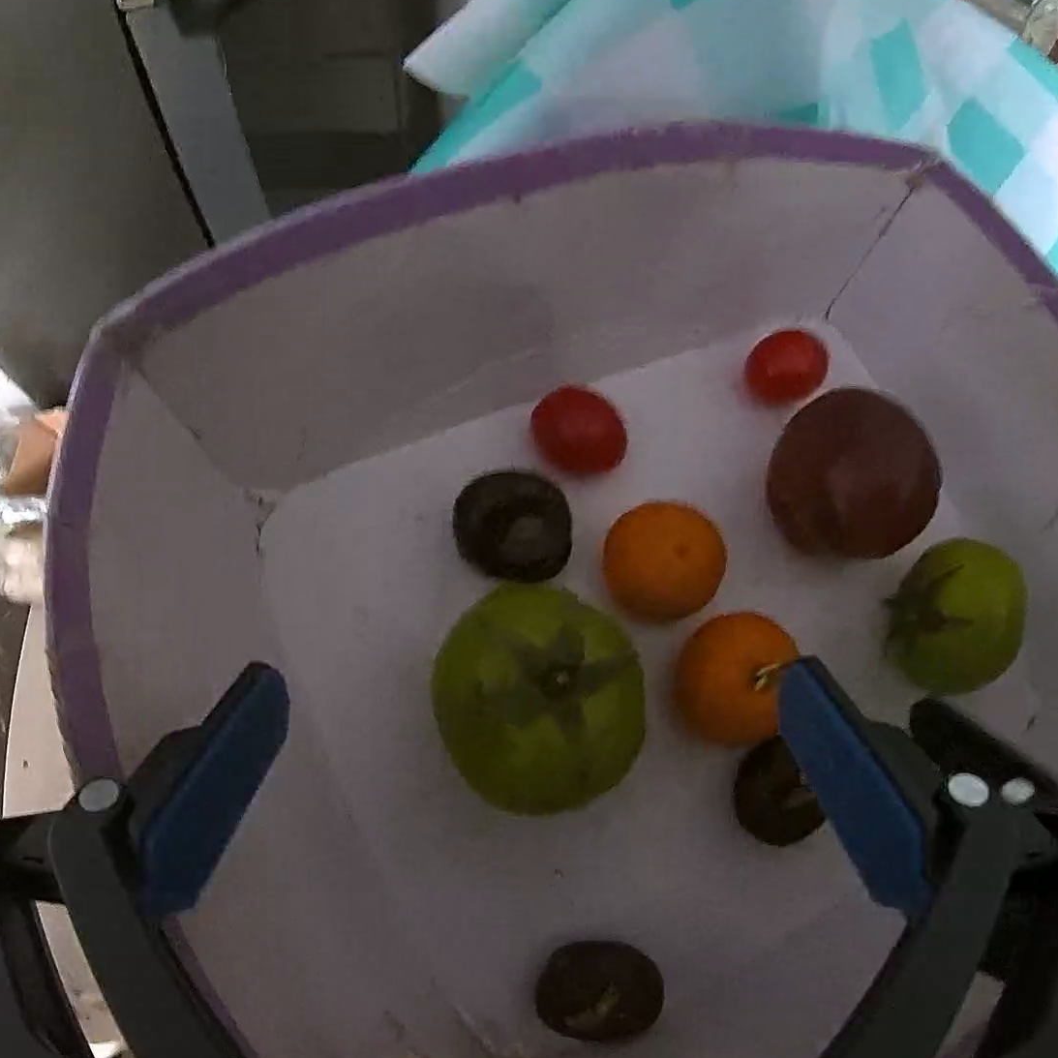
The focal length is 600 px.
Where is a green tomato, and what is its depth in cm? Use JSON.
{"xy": [535, 677], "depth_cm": 14.9}
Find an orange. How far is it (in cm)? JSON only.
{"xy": [664, 555], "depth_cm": 19.1}
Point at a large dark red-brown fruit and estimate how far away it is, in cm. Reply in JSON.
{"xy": [853, 485], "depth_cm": 18.4}
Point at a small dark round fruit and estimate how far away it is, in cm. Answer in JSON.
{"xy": [599, 991], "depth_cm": 13.9}
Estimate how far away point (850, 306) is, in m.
0.260
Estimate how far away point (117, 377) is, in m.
0.135
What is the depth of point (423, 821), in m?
0.188
